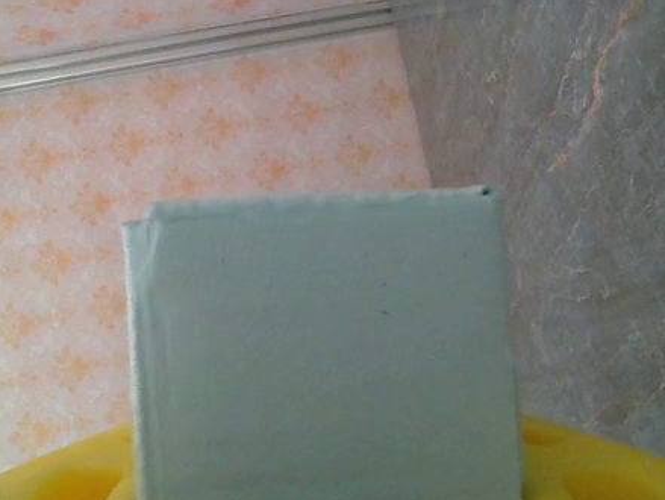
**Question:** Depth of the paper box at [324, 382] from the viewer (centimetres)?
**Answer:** about 6.7cm

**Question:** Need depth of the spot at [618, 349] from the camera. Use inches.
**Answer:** about 16.0in

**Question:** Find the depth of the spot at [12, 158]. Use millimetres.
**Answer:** about 803mm

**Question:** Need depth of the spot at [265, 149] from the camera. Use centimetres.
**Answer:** about 82.6cm

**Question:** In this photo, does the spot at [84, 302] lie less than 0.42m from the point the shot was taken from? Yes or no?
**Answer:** no

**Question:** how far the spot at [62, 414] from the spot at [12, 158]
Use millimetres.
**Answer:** about 349mm

